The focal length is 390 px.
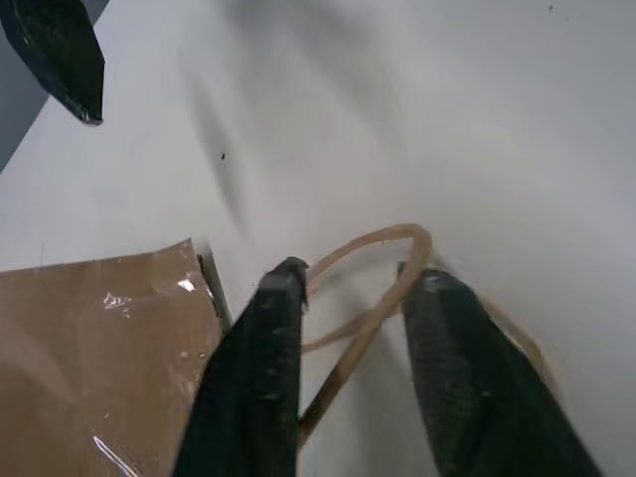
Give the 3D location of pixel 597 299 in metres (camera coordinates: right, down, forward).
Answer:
(0.061, 0.013, 0.085)

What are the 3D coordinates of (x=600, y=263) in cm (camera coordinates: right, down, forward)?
(6.3, 0.5, 8.7)

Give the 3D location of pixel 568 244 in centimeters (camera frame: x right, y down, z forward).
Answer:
(5.9, 0.1, 9.2)

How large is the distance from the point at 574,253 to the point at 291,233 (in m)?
0.09

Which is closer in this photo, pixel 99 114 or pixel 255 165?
pixel 99 114

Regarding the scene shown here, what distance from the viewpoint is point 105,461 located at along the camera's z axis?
148 millimetres

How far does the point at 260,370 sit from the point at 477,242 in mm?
68

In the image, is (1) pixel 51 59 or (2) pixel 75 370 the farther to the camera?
(2) pixel 75 370

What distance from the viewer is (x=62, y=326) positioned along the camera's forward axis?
16.3 centimetres

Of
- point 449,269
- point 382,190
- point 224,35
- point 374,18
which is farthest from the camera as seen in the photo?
point 224,35

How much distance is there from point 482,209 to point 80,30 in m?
0.14

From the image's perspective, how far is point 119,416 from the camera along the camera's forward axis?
0.503 ft

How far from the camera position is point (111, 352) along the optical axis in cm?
16.2

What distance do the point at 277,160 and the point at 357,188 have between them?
47 millimetres

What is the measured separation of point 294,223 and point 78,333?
10.3 centimetres

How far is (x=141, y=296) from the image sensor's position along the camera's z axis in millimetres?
169

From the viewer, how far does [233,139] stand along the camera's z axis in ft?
0.64

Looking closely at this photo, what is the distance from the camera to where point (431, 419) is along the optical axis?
0.242 ft

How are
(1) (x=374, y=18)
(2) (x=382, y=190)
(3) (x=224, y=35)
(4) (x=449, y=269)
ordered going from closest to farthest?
(4) (x=449, y=269) → (2) (x=382, y=190) → (1) (x=374, y=18) → (3) (x=224, y=35)

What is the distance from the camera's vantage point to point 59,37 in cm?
11.9

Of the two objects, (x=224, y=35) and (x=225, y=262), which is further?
(x=224, y=35)

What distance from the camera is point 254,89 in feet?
0.64

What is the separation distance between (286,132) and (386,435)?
12.7 cm
